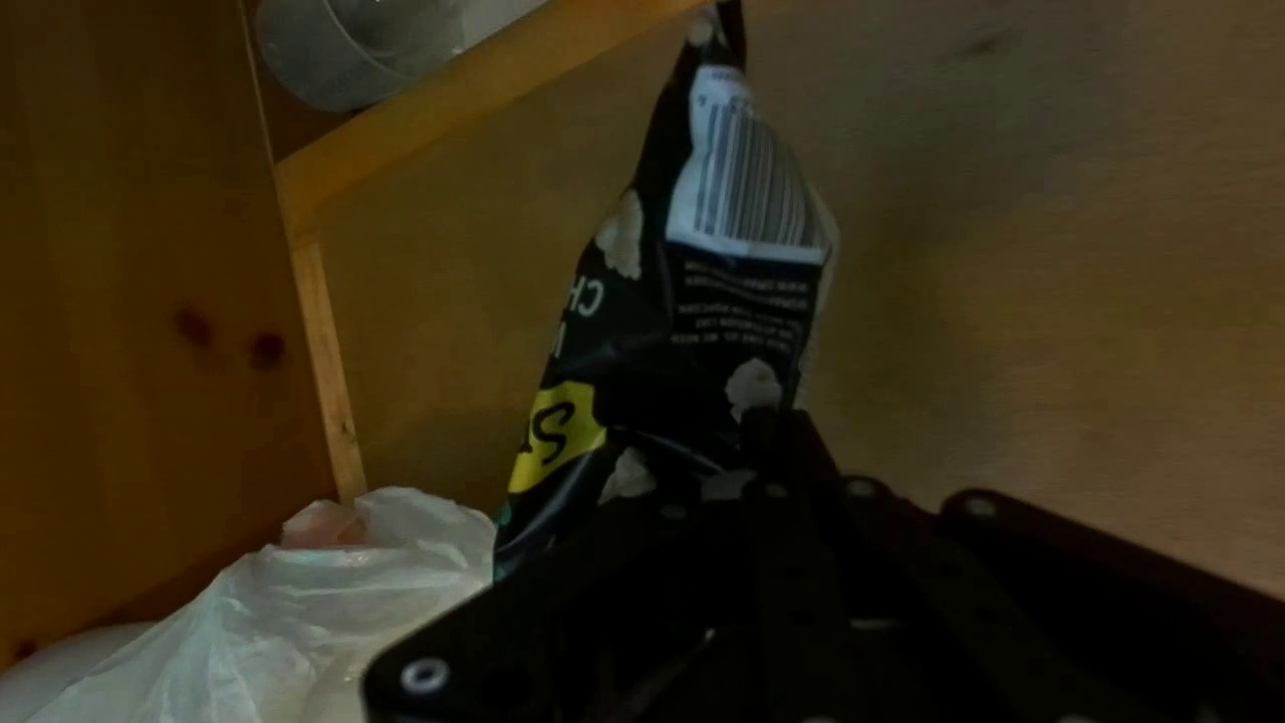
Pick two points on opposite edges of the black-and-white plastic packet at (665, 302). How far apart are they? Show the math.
True span ≈ 4.9 cm
Edges: (575, 274), (806, 347)
Span in pixels = sqrt((806 - 575)^2 + (347 - 274)^2) = 242 px
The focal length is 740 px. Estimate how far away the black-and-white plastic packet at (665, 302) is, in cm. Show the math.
Distance = focal length * true span / span in pixels = 740 * 4.9 / 242 = 15.0 cm
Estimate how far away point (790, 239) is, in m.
0.14
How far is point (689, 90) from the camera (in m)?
0.14
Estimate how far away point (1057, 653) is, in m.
0.08
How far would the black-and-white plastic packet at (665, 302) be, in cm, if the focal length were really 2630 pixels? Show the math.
Distance = focal length * true span / span in pixels = 2630 * 4.9 / 242 = 53.3 cm
